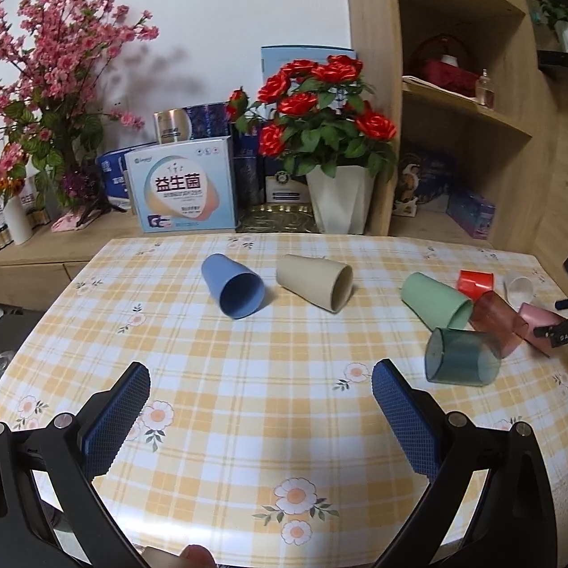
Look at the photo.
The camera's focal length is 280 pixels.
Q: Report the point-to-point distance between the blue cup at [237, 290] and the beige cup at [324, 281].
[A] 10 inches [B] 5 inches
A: [B]
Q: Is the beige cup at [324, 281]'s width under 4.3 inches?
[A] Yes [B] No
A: [A]
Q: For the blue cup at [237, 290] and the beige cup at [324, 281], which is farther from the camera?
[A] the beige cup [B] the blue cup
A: [B]
